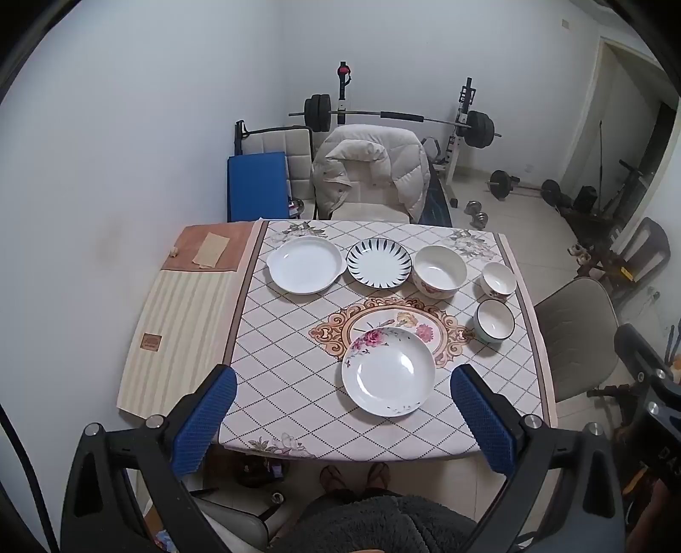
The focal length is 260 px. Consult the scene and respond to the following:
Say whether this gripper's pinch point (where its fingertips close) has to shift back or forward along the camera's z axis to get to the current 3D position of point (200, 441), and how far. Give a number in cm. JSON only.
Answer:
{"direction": "back", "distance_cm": 5.0}

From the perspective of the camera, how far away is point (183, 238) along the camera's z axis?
32.28 inches

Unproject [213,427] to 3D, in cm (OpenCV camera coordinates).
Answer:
(-5.6, 6.0, 9.2)

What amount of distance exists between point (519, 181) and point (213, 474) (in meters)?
3.531

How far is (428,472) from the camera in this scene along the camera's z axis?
3.170 ft

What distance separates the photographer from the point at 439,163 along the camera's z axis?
2154mm

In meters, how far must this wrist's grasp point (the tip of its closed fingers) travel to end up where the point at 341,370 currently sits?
0.464

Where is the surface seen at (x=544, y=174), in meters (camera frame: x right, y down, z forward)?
(2.322, -1.321, 2.120)

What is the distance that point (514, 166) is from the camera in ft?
7.051

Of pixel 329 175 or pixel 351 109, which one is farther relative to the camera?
pixel 351 109

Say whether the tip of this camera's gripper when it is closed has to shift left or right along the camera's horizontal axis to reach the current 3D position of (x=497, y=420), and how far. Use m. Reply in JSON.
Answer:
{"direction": "right", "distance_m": 0.058}

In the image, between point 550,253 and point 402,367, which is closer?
point 402,367

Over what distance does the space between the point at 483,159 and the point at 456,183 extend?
1.462 feet

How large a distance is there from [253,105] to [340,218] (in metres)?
0.922

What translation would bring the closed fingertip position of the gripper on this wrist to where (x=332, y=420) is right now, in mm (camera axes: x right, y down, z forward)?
(-21, 244, 373)

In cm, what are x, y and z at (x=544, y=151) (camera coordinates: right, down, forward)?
(218.7, -149.3, 189.6)

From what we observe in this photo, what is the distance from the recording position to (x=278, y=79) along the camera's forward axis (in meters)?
1.504

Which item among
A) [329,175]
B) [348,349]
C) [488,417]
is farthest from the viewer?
[329,175]

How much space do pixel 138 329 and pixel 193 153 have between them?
2.277 feet

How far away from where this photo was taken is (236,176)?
1137mm

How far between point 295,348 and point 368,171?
3.240 feet

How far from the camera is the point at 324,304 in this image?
667 mm

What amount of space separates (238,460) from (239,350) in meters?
0.694

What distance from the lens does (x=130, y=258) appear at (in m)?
0.581

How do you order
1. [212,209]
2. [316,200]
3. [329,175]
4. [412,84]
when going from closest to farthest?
[212,209] → [329,175] → [316,200] → [412,84]

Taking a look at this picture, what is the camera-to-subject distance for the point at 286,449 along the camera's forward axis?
46.5cm
